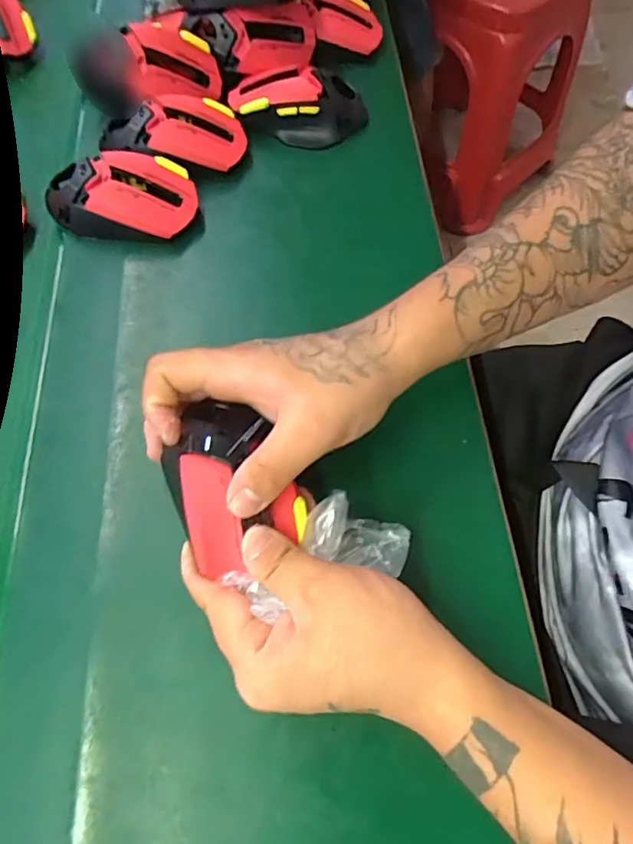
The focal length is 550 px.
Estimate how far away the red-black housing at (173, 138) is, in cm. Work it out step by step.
Edge pixels: (109, 122), (248, 148)
Actual size ~ 11.8 cm
Size in pixels = sqrt((248 - 109)**2 + (148 - 122)**2) = 141 px
Distance from the camera = focal length * actual size / size in pixels = 550 * 11.8 / 141 = 46.0 cm
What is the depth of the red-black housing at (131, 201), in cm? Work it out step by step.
Edge pixels: (45, 195), (198, 195)
Actual size ~ 11.9 cm
Size in pixels = 198 - 45 = 153 px
Distance from the camera = focal length * actual size / size in pixels = 550 * 11.9 / 153 = 42.8 cm
